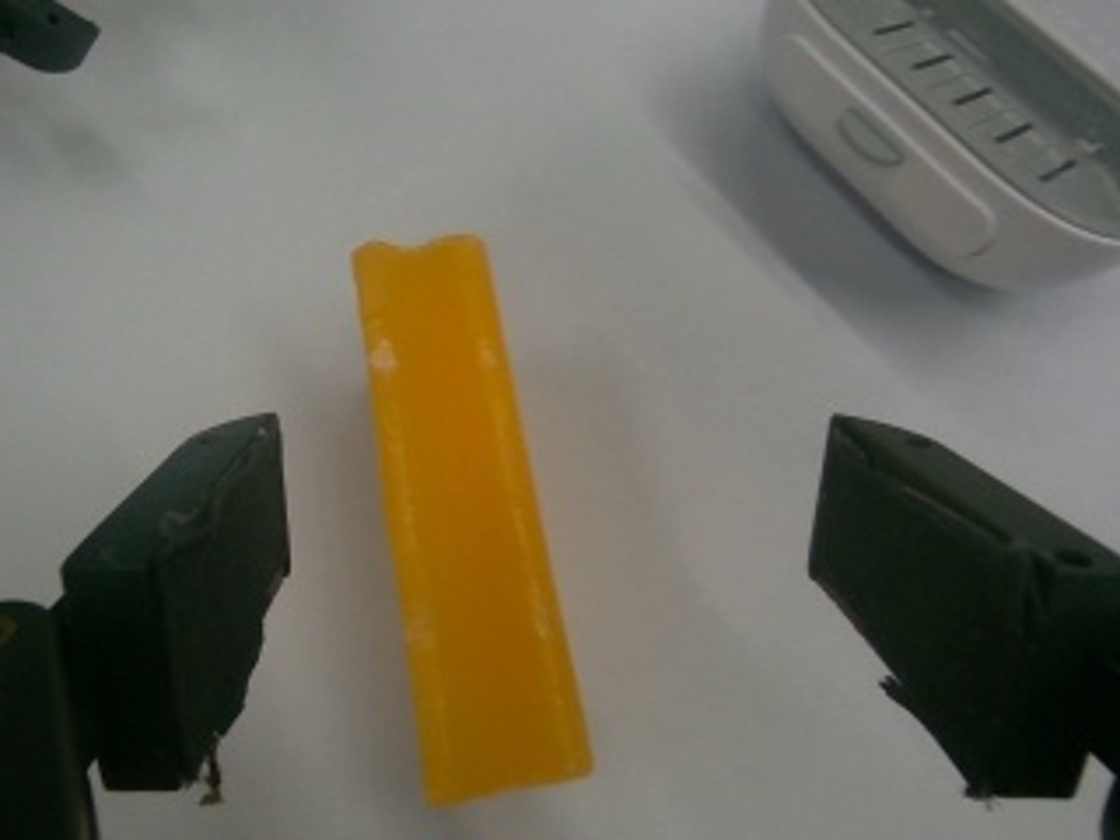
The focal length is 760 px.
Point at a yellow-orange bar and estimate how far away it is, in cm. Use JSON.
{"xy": [474, 526], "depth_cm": 14.6}
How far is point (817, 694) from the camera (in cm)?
19.2
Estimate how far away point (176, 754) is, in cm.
6.8
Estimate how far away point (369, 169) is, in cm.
24.6
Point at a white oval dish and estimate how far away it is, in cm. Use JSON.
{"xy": [1006, 120], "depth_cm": 23.0}
